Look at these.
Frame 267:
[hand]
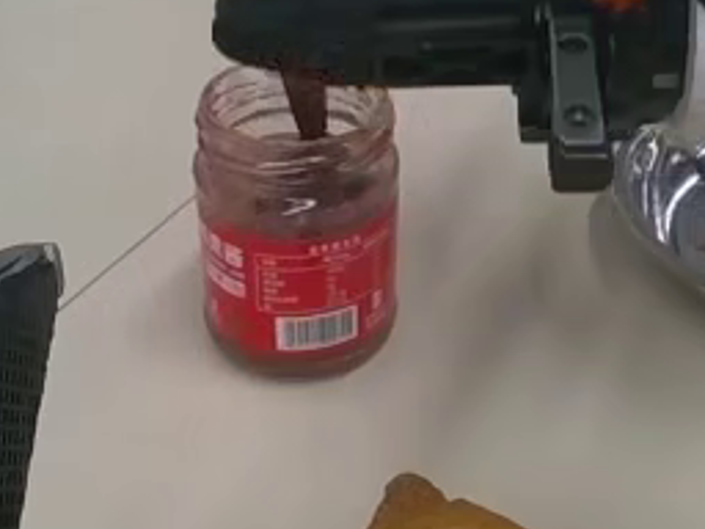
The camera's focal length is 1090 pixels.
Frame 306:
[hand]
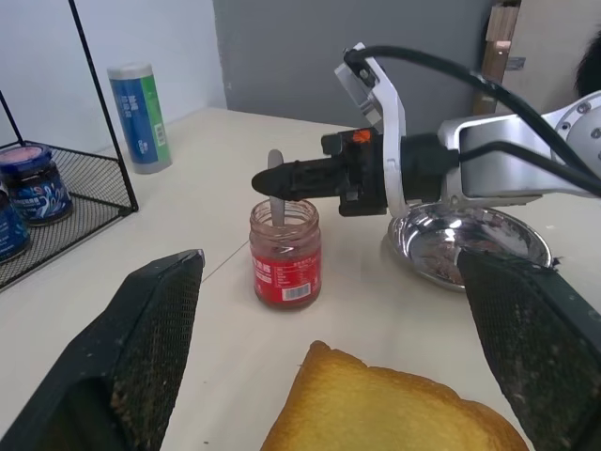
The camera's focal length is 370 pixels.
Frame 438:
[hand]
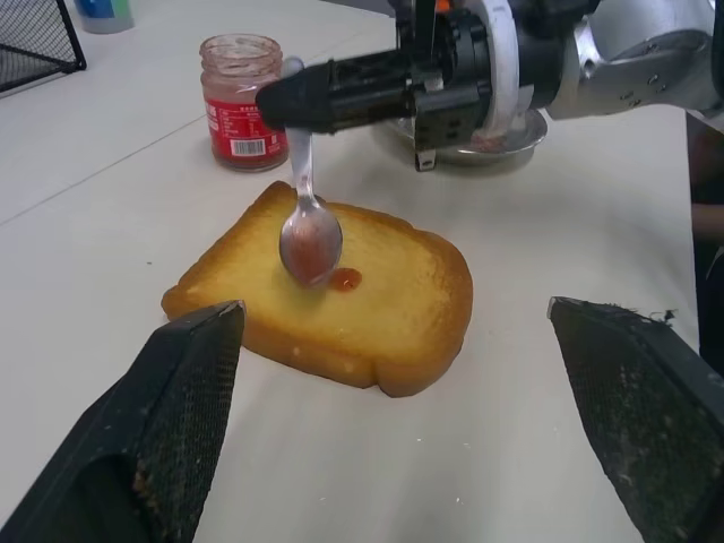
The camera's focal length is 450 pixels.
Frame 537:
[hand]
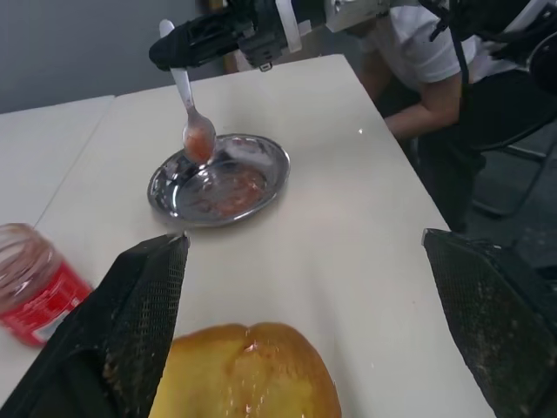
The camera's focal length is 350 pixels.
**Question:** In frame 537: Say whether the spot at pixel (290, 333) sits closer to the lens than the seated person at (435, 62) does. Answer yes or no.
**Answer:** Yes

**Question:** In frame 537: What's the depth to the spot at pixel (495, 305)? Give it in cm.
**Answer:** 6.9

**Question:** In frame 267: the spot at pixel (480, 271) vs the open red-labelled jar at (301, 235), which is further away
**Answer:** spot at pixel (480, 271)

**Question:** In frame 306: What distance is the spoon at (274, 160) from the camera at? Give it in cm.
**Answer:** 28.6

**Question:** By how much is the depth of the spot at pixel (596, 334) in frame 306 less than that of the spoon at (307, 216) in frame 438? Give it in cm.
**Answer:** 15.3

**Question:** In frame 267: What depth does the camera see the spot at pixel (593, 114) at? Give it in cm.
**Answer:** 20.8

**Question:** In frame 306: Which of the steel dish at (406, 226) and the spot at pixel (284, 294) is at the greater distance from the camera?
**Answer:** steel dish at (406, 226)

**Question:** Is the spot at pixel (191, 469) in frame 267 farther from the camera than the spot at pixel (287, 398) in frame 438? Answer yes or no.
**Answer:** Yes

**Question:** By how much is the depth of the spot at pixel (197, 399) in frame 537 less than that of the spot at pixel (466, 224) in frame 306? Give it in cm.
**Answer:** 19.7

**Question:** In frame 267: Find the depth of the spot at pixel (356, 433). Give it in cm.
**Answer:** 31.1

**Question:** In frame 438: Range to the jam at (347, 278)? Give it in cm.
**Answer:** 23.6

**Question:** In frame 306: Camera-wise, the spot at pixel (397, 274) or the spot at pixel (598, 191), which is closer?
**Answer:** spot at pixel (598, 191)

